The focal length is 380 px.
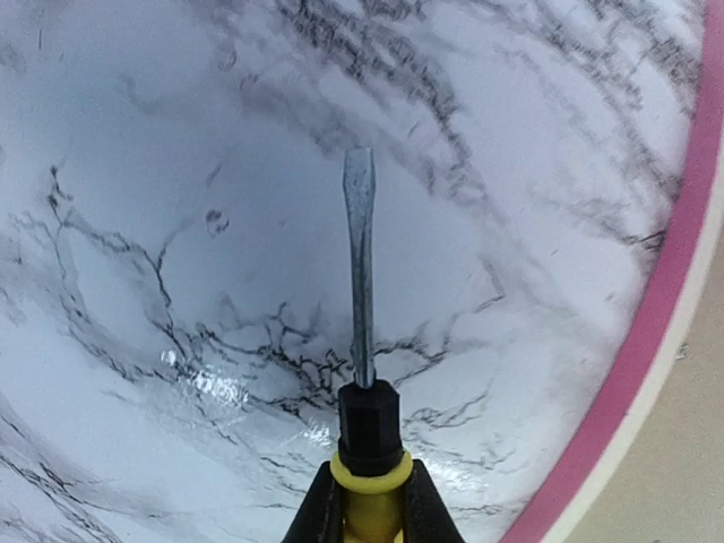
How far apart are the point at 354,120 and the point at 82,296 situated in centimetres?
10.6

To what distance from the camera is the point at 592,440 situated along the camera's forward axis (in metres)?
0.127

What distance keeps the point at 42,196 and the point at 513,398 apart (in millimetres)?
182

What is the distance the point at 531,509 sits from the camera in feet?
0.448

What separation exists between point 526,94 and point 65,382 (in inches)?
7.62

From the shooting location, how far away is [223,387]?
0.370 feet

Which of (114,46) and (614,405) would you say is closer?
(114,46)

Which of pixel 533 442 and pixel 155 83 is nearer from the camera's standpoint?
pixel 155 83

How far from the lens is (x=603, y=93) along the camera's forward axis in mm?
118

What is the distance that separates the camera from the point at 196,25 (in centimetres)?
9.6

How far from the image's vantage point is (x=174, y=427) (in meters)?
0.112

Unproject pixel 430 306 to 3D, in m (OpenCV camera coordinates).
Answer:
(0.019, 0.008, 0.119)

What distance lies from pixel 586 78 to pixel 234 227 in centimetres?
13.8

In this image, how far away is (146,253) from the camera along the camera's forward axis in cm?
10.4

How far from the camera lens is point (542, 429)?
133 mm

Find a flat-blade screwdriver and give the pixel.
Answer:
[360,272]

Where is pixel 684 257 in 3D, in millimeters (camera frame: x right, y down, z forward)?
(127, -9, 117)
